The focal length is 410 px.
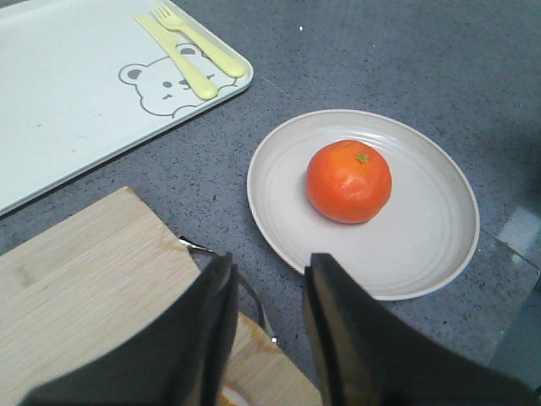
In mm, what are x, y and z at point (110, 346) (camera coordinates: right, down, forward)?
(-104, 104, 270)

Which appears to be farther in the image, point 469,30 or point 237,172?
point 469,30

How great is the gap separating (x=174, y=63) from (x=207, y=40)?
0.175ft

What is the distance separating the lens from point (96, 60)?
461mm

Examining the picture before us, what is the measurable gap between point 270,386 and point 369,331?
0.702ft

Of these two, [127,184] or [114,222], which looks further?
[127,184]

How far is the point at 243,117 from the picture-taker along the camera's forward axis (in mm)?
437

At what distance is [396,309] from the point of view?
32.4 cm

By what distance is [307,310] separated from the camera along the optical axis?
115 mm

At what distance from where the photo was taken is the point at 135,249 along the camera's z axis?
312mm

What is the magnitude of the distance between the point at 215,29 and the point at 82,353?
407mm

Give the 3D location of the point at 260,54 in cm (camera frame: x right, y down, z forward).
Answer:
(-1.3, -15.8, 50.7)

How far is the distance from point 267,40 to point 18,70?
28.3 cm

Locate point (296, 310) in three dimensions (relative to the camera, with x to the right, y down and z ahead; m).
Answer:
(0.019, 0.095, 0.314)

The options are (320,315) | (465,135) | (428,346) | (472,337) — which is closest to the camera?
(428,346)

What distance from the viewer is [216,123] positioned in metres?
0.427

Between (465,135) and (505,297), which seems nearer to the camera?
(505,297)

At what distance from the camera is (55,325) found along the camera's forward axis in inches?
10.81

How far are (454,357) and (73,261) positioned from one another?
0.291m

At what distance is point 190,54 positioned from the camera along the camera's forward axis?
485mm

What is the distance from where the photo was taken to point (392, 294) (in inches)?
12.46

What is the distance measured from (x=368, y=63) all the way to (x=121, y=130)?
0.305 metres

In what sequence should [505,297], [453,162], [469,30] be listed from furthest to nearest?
[469,30]
[453,162]
[505,297]
